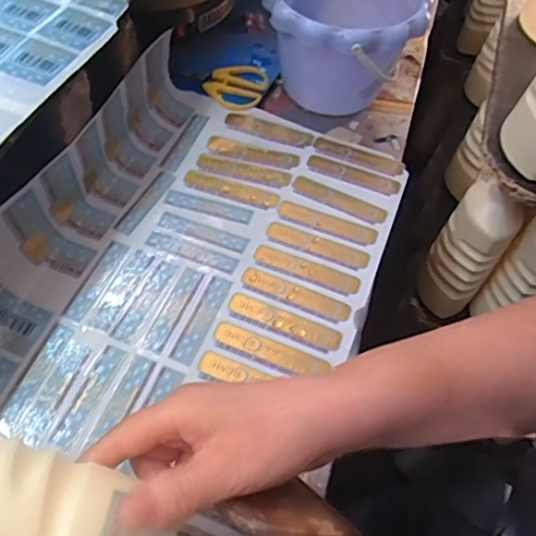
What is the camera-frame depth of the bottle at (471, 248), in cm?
71.1
